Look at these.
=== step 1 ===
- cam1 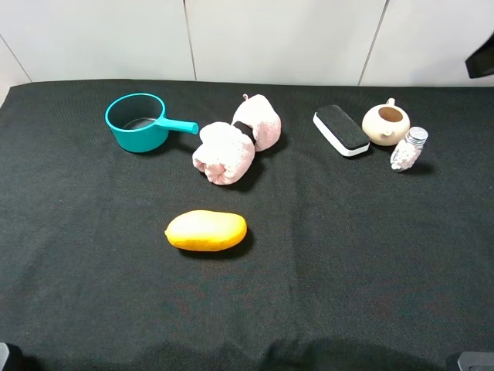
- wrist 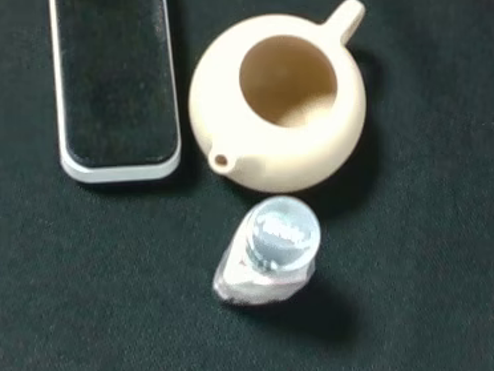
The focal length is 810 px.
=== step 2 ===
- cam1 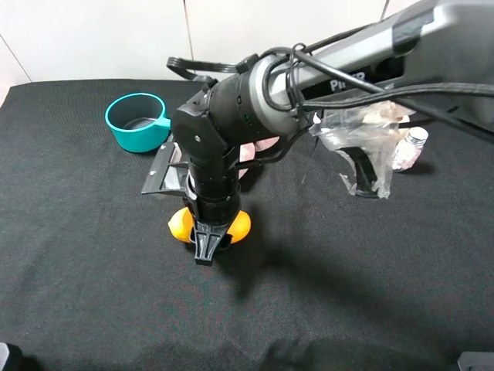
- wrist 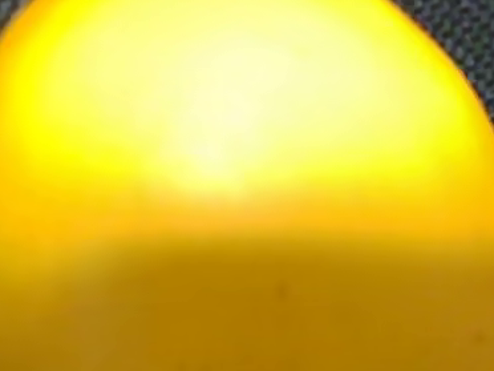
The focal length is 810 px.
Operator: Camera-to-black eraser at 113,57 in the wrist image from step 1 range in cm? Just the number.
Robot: 40.9
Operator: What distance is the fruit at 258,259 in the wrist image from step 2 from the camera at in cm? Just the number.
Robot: 7.3
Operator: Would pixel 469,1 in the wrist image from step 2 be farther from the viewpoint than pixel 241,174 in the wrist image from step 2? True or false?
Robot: true
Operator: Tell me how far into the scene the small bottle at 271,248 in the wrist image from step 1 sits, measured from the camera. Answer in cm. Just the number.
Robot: 33.5
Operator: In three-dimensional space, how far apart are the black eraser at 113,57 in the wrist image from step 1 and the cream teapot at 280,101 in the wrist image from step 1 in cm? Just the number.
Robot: 8.7
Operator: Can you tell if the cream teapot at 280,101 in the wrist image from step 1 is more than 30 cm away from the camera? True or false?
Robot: true
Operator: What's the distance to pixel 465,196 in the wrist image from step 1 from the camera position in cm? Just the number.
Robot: 44.9
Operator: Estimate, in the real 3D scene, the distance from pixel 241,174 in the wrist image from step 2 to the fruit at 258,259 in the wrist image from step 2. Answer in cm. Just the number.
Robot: 0.8
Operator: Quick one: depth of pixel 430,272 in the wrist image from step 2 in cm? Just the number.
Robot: 7.6
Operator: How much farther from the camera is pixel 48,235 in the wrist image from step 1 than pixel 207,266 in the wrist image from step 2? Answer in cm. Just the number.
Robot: 33.0
